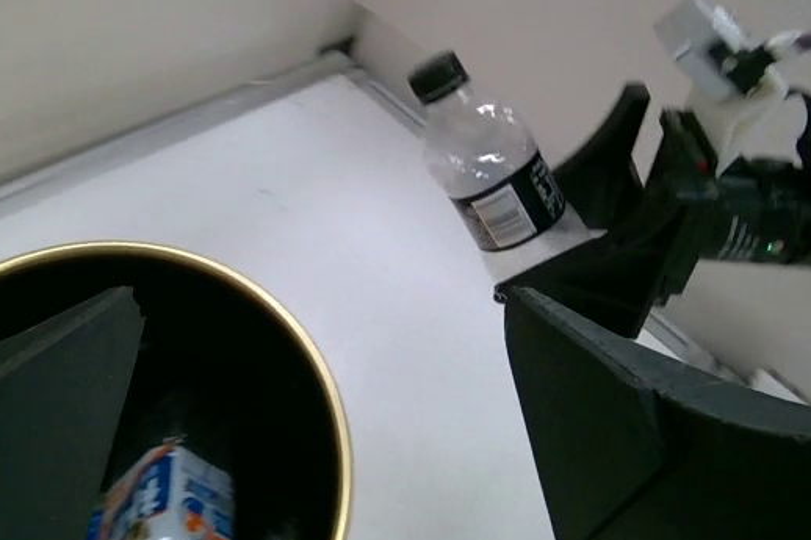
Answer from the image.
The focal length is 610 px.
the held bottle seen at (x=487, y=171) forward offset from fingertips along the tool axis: 151 mm
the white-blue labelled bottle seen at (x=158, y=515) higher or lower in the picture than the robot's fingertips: lower
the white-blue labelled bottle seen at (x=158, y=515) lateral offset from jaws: left: 88 mm
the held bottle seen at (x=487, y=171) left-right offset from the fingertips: right: 84 mm
